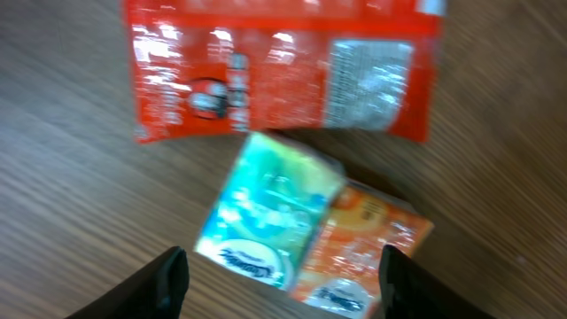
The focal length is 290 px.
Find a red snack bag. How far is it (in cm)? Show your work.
Location: (251, 65)
Edges: (134, 71), (434, 71)
Span in pixels = 434 − 134 = 300 px
Physical span ≈ 12.4 cm
Distance from the camera = focal length × physical span / span in pixels = 290 × 12.4 / 300 = 12.0 cm
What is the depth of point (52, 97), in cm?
14.5
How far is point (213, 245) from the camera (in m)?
0.144
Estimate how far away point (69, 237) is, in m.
0.173
